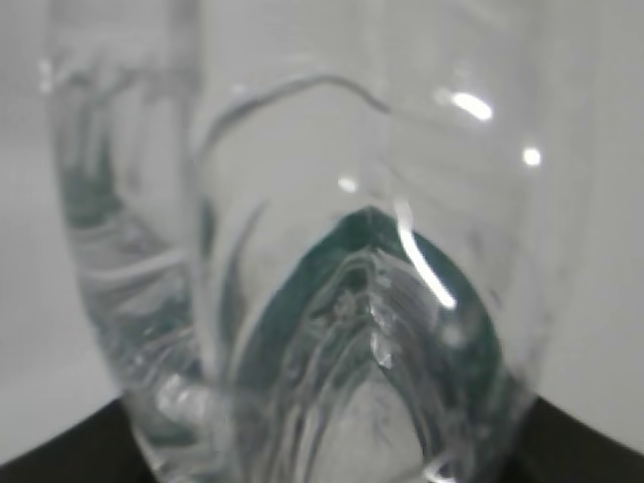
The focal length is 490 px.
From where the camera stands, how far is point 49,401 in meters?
0.24

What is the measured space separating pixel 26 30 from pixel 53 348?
0.473ft

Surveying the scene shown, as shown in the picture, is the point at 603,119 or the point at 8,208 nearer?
the point at 8,208

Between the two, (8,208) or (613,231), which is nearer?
(8,208)

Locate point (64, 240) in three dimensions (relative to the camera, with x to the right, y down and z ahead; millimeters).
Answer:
(-124, 8, 239)

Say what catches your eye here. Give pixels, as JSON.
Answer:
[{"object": "bottle", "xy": [301, 302]}]

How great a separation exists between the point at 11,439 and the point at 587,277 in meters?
0.35

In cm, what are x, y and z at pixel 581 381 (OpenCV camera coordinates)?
(18.2, 11.2, 35.4)

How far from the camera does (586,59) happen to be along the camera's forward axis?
0.37m

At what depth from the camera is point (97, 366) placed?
269 mm

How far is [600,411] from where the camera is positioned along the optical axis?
0.35 m

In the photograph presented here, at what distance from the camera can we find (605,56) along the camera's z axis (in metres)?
0.37

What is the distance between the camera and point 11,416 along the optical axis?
218mm

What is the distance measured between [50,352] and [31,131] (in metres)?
0.10

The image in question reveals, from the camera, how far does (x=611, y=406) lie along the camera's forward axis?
0.35 m

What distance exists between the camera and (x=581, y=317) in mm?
353

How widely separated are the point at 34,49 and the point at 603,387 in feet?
1.29
